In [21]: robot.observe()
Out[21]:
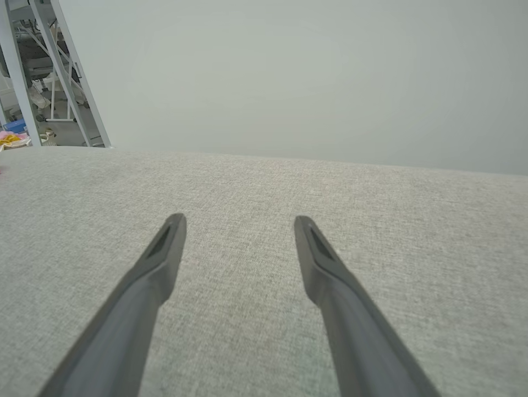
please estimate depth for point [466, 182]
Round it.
23 centimeters.

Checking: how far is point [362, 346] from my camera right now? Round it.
6 centimeters.

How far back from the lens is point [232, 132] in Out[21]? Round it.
56 centimeters.

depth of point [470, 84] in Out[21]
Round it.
40 centimeters.

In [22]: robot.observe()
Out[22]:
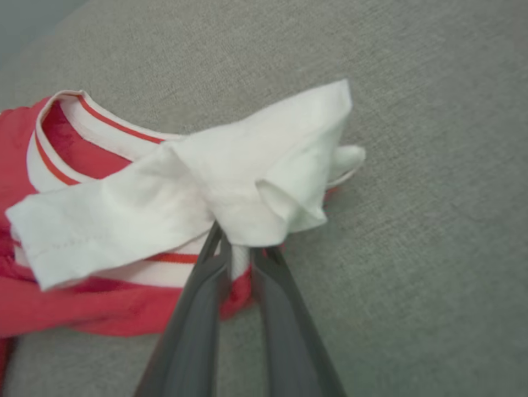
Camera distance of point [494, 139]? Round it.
11 centimeters.

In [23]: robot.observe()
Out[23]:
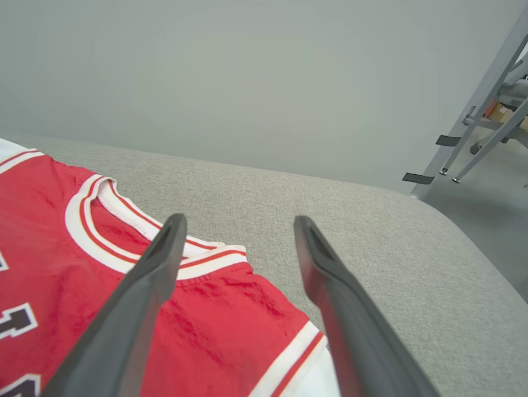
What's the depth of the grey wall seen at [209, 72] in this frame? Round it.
49 centimeters.

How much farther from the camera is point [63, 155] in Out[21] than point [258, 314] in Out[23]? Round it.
16 centimeters.

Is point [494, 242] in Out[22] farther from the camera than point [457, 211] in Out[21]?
No.

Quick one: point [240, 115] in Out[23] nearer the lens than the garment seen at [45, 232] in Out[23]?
No.

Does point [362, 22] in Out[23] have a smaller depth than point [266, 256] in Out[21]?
No.

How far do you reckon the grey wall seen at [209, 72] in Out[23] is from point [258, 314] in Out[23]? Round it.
45 centimeters.

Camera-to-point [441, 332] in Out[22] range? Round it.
9 centimeters.

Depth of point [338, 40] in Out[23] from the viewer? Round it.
47 centimeters.

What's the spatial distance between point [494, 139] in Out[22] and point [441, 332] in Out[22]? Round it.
7 centimeters.

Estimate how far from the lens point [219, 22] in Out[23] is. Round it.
44 centimeters.

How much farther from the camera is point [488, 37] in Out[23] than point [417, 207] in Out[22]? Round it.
37 centimeters.

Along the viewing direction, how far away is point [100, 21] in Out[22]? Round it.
21 centimeters.

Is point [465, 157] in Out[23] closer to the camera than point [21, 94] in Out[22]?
No.

